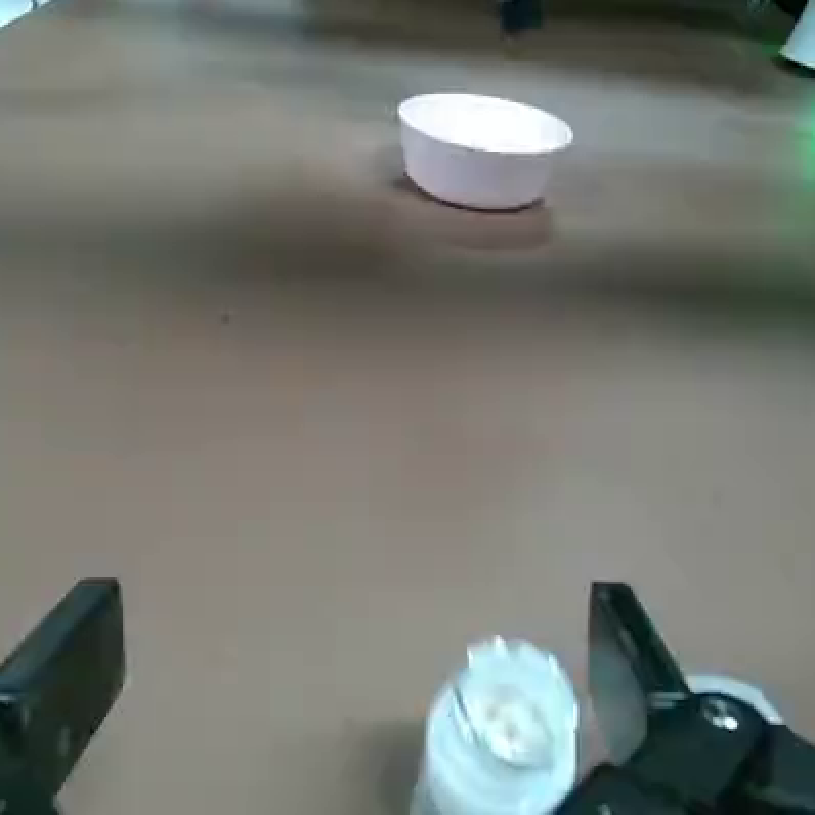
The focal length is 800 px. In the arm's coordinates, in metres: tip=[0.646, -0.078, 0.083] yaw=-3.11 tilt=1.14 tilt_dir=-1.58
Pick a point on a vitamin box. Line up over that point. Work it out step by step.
Vitamin box: at (502, 734)
Going straight down, the gripper lands at: (342, 802)
Gap right in the image ≈ 0.033 m
Gap up in the image ≈ -0.007 m, ignoring height (the point only appears above the landing spot because of the viewpoint)
Image right, in the arm's axes = (cos(yaw), sin(yaw)) = (cos(-3.11), sin(-3.11)) = (-1.000, -0.032)
Image up, in the arm's axes = (-sin(yaw), cos(yaw)) = (0.032, -1.000)
Move = gap right × image right + gap up × image up = 0.033 × (-1.000, -0.032) + (-0.007) × (0.032, -1.000) = (-0.033, 0.006) m
Goal = tip + move = (0.646, -0.078) + (-0.033, 0.006) = (0.613, -0.072) m
Distance to move = √((-0.033)² + 0.006²) = 0.034 m
Already lined up (within 0.02 m)? 0.034 ≥ 0.02, so no
